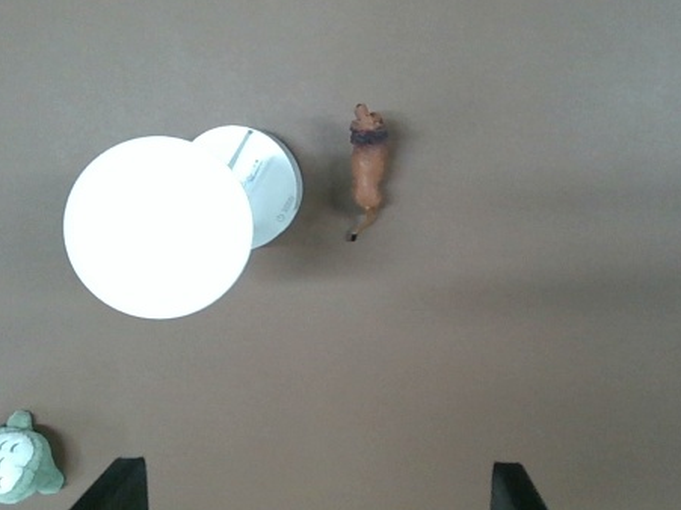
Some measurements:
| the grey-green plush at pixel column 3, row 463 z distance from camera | 60.0 cm |
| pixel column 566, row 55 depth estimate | 54.7 cm |
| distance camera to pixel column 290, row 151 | 58.2 cm |
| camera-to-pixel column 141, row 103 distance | 58.4 cm |
